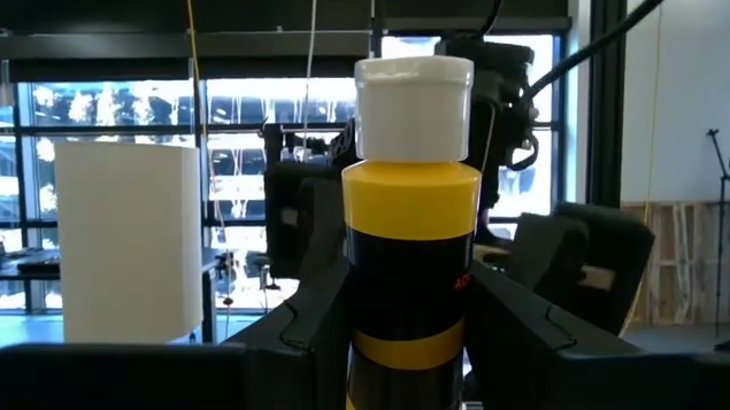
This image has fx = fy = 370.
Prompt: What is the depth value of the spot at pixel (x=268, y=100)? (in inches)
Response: 124.3 in from the camera.

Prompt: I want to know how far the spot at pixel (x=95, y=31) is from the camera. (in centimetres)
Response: About 299.2 cm from the camera.

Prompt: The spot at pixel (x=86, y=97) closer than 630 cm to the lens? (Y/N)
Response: Y

